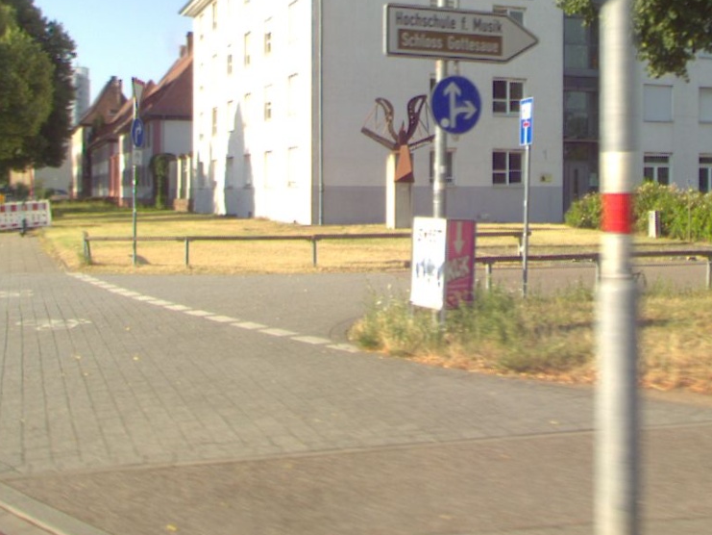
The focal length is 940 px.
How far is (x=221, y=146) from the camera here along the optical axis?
48915mm

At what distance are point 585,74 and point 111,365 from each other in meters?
33.2

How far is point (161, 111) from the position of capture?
71797 mm

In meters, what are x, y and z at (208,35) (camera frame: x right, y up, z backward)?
(-8.12, 12.41, -51.74)

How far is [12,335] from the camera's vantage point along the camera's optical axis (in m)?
10.5

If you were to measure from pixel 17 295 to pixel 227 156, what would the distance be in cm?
3385

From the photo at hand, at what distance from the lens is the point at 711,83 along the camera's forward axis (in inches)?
1572

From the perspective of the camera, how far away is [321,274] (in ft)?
60.0

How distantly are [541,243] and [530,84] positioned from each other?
1138 centimetres

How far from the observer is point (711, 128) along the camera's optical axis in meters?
40.0

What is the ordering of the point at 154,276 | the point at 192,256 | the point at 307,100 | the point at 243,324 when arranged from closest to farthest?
1. the point at 243,324
2. the point at 154,276
3. the point at 192,256
4. the point at 307,100

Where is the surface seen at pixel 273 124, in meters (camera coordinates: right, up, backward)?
(-3.39, 5.70, -38.91)

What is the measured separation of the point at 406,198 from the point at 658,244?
27.9 feet

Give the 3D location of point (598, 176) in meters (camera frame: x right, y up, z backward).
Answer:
(10.17, 3.69, -39.14)

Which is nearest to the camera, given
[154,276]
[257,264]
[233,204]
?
[154,276]

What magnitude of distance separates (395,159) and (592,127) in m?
12.0

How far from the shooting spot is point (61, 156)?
235 ft

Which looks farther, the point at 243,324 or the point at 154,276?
the point at 154,276

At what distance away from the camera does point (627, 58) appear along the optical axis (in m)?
38.4

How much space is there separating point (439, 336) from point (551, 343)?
41.7 inches

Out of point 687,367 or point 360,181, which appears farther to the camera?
point 360,181

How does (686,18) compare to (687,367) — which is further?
(686,18)

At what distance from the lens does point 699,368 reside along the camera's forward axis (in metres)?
7.71
